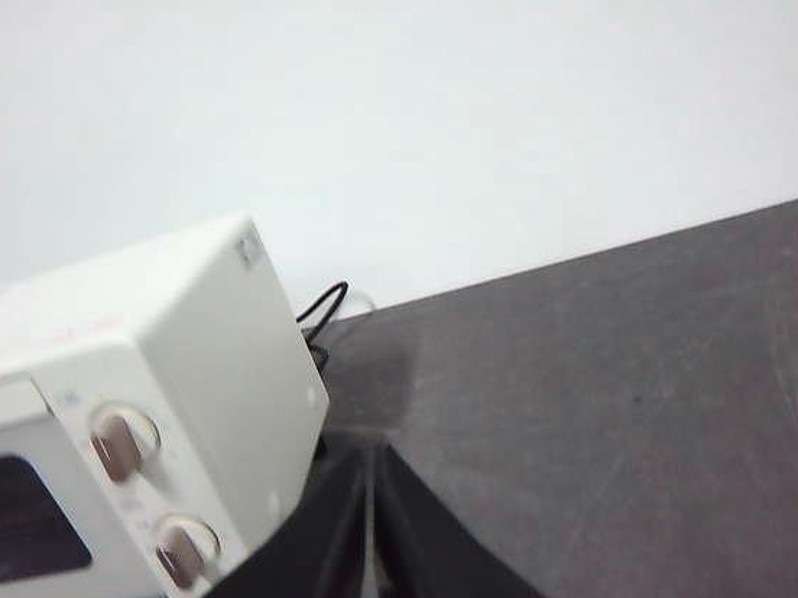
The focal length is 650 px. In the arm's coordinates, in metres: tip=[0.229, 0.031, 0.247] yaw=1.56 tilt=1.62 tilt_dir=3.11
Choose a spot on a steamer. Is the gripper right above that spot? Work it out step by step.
Steamer: pixel (109, 444)
Spot straight below the gripper: below the picture
Gap right in the picture ≈ -0.152 m
Gap up in the picture ≈ 0.178 m
Picture right, in the arm's axes = (cos(yaw), sin(yaw)) = (cos(1.56), sin(1.56)) = (0.011, 1.000)
Picture up, in the arm's axes = (-sin(yaw), cos(yaw)) = (-1.000, 0.011)
Move = gap right × picture right + gap up × picture up = -0.152 × (0.011, 1.000) + 0.178 × (-1.000, 0.011) = (-0.180, -0.150) m
Goal = tip + move = (0.229, 0.031) + (-0.180, -0.150) = (0.049, -0.119) m
Distance to move = √((-0.180)² + (-0.150)²) = 0.234 m
Lined up (within 0.02 m)? 0.234 ≥ 0.02, so no
